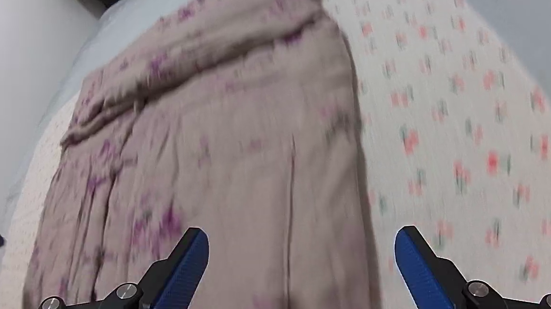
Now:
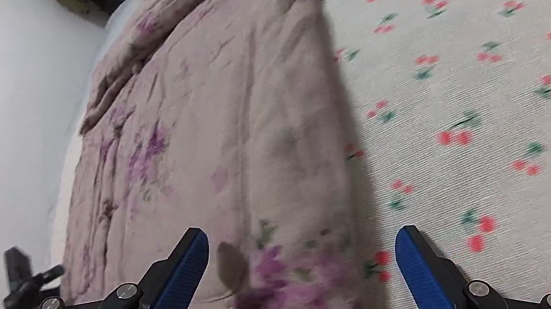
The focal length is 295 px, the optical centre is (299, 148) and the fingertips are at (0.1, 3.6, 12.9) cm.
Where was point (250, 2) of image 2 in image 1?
[291, 108]
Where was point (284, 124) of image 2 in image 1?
[328, 275]
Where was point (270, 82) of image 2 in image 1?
[318, 229]
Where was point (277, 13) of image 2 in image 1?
[324, 144]
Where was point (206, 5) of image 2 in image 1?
[233, 76]
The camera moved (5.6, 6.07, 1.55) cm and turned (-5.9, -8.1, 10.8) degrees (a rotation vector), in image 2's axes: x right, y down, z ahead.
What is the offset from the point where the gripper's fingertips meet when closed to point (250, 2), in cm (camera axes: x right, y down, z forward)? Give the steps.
Match in image 1: (291, 108)
Lens distortion: too large to triangulate
Estimated depth ~ 21.6 cm
Right of the camera ~ -4.0 cm
Down from the camera ~ -12.0 cm
Offset = (right, down, depth) - fingertips = (-4.0, -12.0, 21.6) - (0.1, 3.6, 12.9) = (-4.1, -15.6, 8.7) cm
Between the fingers? no
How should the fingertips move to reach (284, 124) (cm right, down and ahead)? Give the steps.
Match in image 1: (328, 275)
Lens distortion: too large to triangulate
Estimated depth ~ 13.9 cm
Right of the camera = (x - centre x) * depth / focal length = (284 - 299) * 13.9 / 295 = -0.7 cm
Down from the camera = (y - centre y) * depth / focal length = (124 - 148) * 13.9 / 295 = -1.1 cm
Offset = (right, down, depth) - fingertips = (-0.7, -1.1, 13.9) - (0.1, 3.6, 12.9) = (-0.8, -4.7, 1.0) cm
Between the fingers? no
